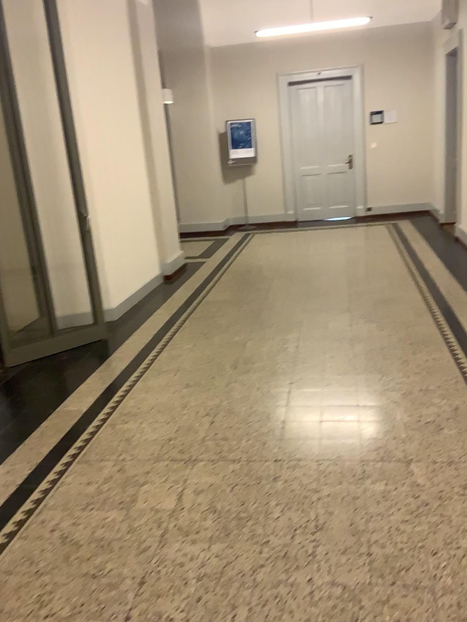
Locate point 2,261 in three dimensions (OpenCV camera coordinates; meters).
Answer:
(-1.71, -0.36, 4.49)

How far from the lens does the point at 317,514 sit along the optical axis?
2.49 metres

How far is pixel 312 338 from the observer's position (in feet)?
15.0

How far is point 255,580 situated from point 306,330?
2767mm

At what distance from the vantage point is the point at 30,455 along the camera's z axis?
126 inches

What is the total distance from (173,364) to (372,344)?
1.43 m

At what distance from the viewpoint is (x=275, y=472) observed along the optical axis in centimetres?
283

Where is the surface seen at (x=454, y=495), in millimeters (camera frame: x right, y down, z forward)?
(914, 762, 2525)

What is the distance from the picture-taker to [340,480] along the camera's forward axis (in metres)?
2.71

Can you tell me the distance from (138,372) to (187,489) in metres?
1.55

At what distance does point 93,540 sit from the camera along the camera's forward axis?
2474 mm

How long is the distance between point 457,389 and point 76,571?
227 cm

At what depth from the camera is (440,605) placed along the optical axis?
1.97m

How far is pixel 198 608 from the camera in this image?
2.06m

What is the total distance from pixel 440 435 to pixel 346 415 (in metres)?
0.52

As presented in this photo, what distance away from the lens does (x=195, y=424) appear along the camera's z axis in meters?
3.39

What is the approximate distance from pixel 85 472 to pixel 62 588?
811mm

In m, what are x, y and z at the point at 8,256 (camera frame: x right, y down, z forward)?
(-1.68, -0.41, 4.53)
